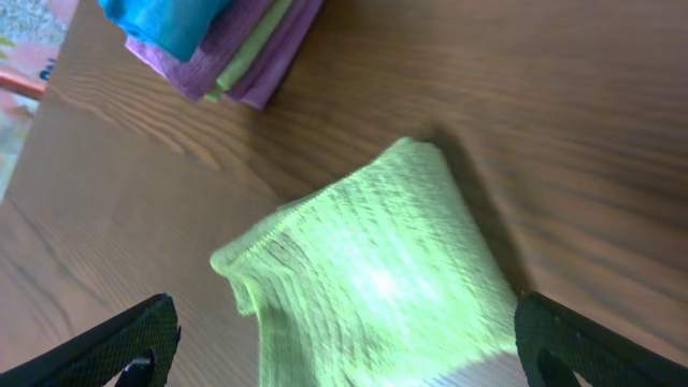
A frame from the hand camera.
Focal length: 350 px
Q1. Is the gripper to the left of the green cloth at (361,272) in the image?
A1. Yes.

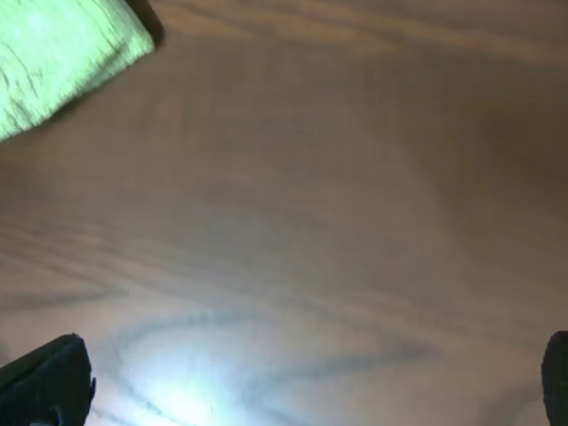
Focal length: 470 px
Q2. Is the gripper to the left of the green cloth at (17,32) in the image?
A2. No.

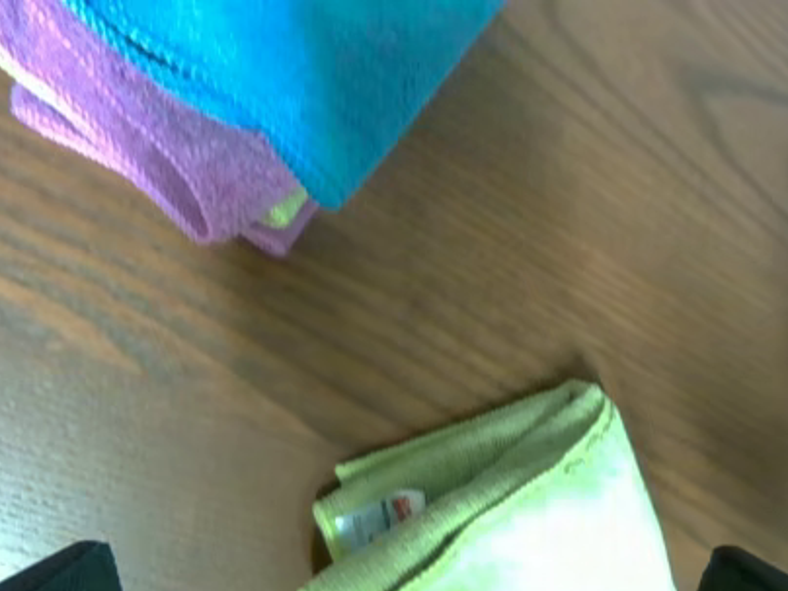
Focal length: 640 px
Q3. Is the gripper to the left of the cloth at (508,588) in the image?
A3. Yes.

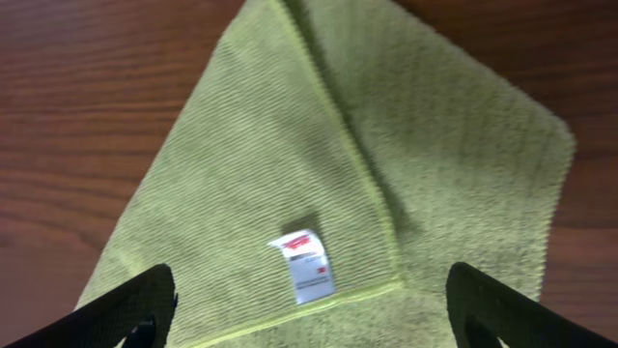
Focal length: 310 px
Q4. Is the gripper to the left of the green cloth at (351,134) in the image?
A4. Yes.

